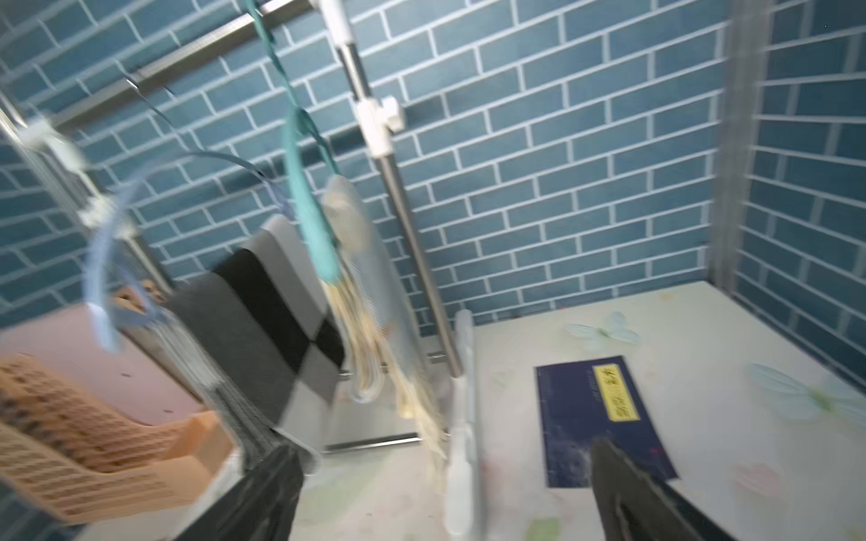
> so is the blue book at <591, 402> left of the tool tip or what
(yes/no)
No.
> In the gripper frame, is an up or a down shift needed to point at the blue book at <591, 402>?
Down.
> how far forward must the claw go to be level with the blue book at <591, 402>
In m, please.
Approximately 0.248m.
